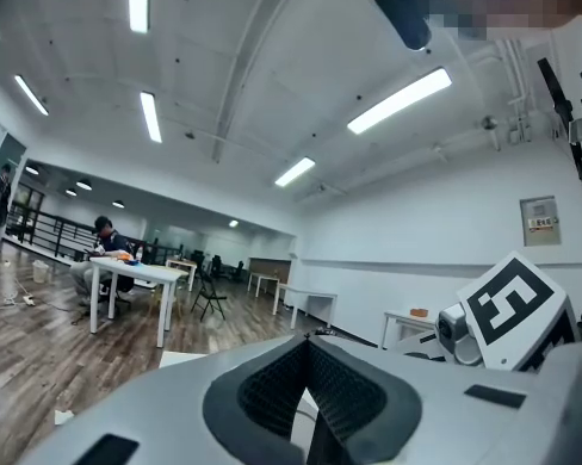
**Of the spot at pixel (358, 277) and the spot at pixel (440, 104), which one is farther from the camera? Answer in JSON.**
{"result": "spot at pixel (358, 277)"}

**Given the spot at pixel (212, 260) and the spot at pixel (384, 129), return the one farther from the camera. Answer in JSON.**
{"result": "spot at pixel (212, 260)"}

**What's the depth of the spot at pixel (379, 187) in this frame, in meters? Answer in JSON.**
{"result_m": 3.17}

**distance from camera to the spot at pixel (322, 141), in meters? Answer in JSON.**
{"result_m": 2.86}

**Taking 4 m as the threshold, is the spot at pixel (254, 253) beyond it from the camera? Answer in JSON.**
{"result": true}

